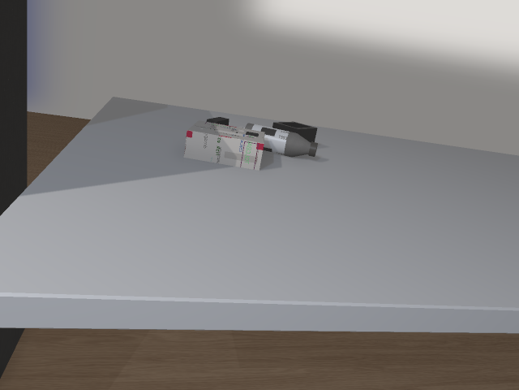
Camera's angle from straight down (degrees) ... 72°
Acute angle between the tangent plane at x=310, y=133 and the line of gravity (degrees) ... 0°
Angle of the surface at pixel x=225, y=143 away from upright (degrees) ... 0°
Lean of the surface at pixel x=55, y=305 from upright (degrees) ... 0°
